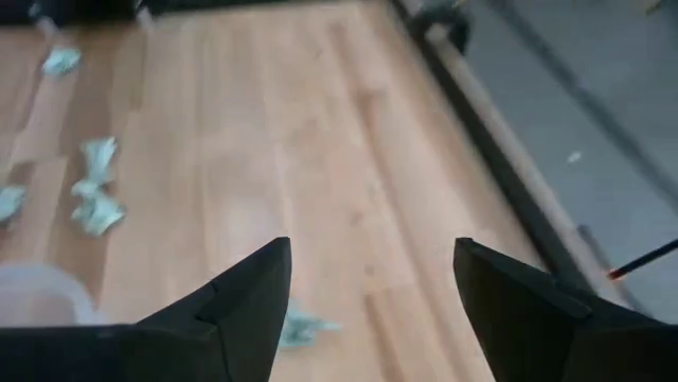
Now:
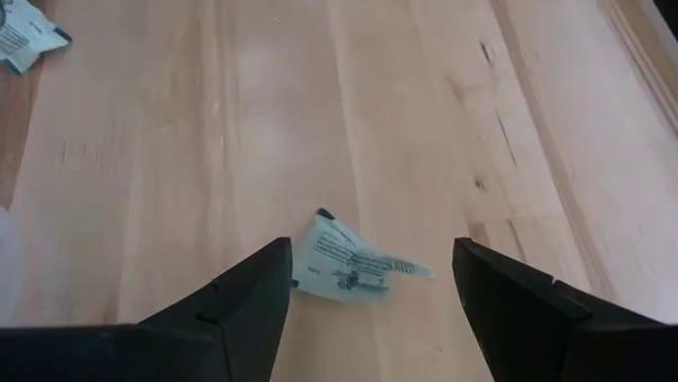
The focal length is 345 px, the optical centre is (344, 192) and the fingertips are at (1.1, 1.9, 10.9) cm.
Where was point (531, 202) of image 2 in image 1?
[399, 278]
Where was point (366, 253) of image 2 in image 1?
[302, 318]
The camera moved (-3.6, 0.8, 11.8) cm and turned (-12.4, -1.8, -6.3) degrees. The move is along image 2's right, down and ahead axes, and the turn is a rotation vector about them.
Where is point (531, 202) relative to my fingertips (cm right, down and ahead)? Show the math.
Same point in image 1: (399, 278)
Lens distortion: small
Without the rotation = (399, 278) rotated by (12.4, 1.8, 6.3) degrees = (403, 208)
Parallax in x = 403 − 531 = -128 px
Pixels from centre = 403 − 344 = 59 px
Depth = (focal length × move right − pixels from centre × move ahead) / parallax = (345 × (-3.6) − 59 × 11.8) / (-128) = (-1242 − 696.2) / (-128) = -1938.2 / (-128) = 15.1 cm
Right of the camera = (x − centre x) × depth / focal length = (531 − 344) × 15.1 / 345 = 8.2 cm
Down from the camera = (y − centre y) × depth / focal length = (202 − 192) × 15.1 / 345 = 0.4 cm
Offset = (right, down, depth) − fingertips = (8.2, 0.4, 15.1) − (1.1, 1.9, 10.9) = (7.1, -1.5, 4.2) cm
If I closed now, would that point be between the fingertips? no
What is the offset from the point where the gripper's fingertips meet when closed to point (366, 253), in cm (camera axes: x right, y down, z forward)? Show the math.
Same point in image 1: (302, 318)
Lens distortion: small
Without the rotation = (302, 318) rotated by (12.4, 1.8, 6.3) degrees = (306, 234)
Parallax in x = 306 − 366 = -60 px
Pixels from centre = 306 − 344 = -38 px
Depth = (focal length × move right − pixels from centre × move ahead) / parallax = (345 × (-3.6) − (-38) × 11.8) / (-60) = (-1242 − (-448.4)) / (-60) = -793.6 / (-60) = 13.2 cm
Right of the camera = (x − centre x) × depth / focal length = (366 − 344) × 13.2 / 345 = 0.8 cm
Down from the camera = (y − centre y) × depth / focal length = (253 − 192) × 13.2 / 345 = 2.3 cm
Offset = (right, down, depth) − fingertips = (0.8, 2.3, 13.2) − (1.1, 1.9, 10.9) = (-0.3, 0.4, 2.3) cm
If I closed now, would that point be between the fingertips? no
